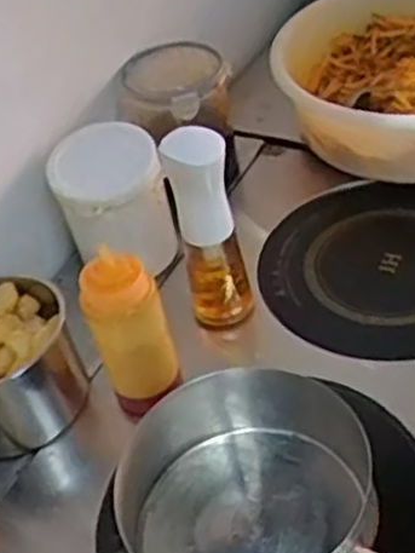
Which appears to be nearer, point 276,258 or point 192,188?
point 192,188

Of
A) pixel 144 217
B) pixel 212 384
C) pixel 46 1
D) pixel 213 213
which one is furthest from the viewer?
pixel 46 1

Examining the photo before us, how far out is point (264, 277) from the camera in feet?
3.102

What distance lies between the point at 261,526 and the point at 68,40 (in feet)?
3.629

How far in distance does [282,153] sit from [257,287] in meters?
0.283

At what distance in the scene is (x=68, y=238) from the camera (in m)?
1.009

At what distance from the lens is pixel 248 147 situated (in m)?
1.163

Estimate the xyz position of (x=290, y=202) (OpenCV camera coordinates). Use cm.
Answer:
(12.0, -10.6, 115.8)

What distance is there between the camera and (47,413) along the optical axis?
83.0 centimetres

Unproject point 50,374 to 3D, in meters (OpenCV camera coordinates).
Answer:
(-0.156, 0.098, 0.823)

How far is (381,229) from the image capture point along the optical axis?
3.082 feet

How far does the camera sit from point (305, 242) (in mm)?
1010

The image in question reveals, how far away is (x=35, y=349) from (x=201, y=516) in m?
0.219

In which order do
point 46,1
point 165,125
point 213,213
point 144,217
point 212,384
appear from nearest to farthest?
1. point 212,384
2. point 213,213
3. point 144,217
4. point 165,125
5. point 46,1

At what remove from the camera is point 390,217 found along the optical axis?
37.70 inches

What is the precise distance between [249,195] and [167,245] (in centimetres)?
23.6

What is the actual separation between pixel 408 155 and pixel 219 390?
0.418 meters

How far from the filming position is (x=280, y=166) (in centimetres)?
113.7

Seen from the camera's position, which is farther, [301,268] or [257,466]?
[301,268]

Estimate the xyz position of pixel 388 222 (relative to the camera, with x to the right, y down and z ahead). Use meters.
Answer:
(0.215, -0.064, 0.947)

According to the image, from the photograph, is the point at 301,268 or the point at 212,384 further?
the point at 301,268

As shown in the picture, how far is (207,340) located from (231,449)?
0.206m

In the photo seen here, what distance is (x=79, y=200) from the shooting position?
0.879m
